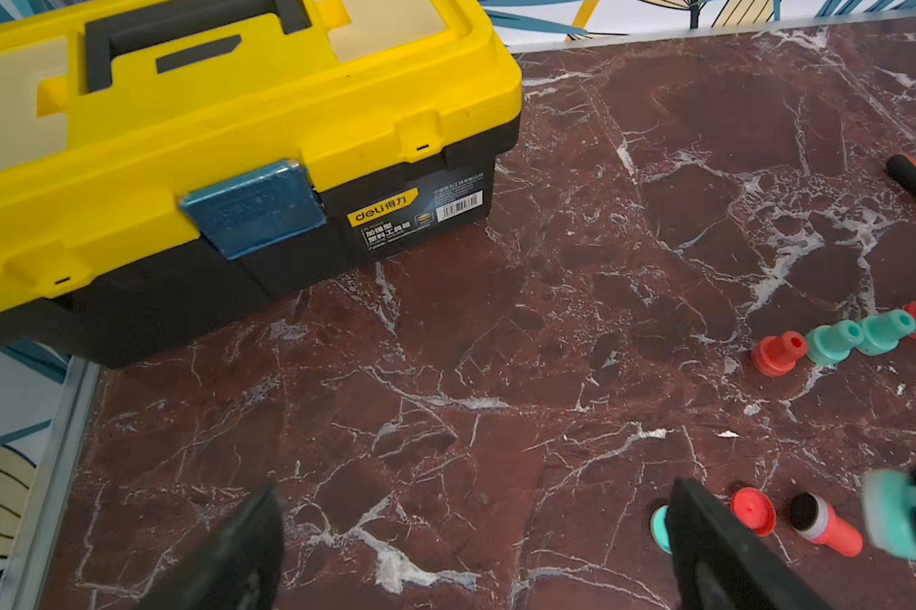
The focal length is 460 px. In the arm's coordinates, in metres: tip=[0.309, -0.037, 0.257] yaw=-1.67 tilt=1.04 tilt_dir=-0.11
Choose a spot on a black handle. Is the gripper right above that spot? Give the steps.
Black handle: pixel (136, 30)
Where the gripper would land: (465, 536)
Offset right in the picture ≈ -0.208 m
Offset up in the picture ≈ 0.245 m
Picture right, in the arm's axes = (cos(yaw), sin(yaw)) = (cos(-1.67), sin(-1.67)) = (-0.099, -0.995)
Picture up, in the arm's axes = (-sin(yaw), cos(yaw)) = (0.995, -0.099)
Move = offset right × picture right + offset up × picture up = -0.208 × (-0.099, -0.995) + 0.245 × (0.995, -0.099) = (0.264, 0.183) m
Goal = tip + move = (0.309, -0.037) + (0.264, 0.183) = (0.573, 0.146) m
Length of the move = √(0.264² + 0.183²) = 0.321 m
Lined up (within 0.02 m)? 0.321 ≥ 0.02, so no
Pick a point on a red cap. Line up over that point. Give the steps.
Red cap: pixel (749, 503)
Where the gripper would land: (465, 536)
Offset right in the picture ≈ 0.193 m
Offset up in the picture ≈ 0.017 m
Picture right, in the arm's axes = (cos(yaw), sin(yaw)) = (cos(-1.67), sin(-1.67)) = (-0.099, -0.995)
Picture up, in the arm's axes = (-sin(yaw), cos(yaw)) = (0.995, -0.099)
Move = offset right × picture right + offset up × picture up = 0.193 × (-0.099, -0.995) + 0.017 × (0.995, -0.099) = (-0.002, -0.194) m
Goal = tip + move = (0.309, -0.037) + (-0.002, -0.194) = (0.307, -0.231) m
Length of the move = √((-0.002)² + (-0.194)²) = 0.194 m
Lined up before moving (within 0.02 m)? 0.194 ≥ 0.02, so no
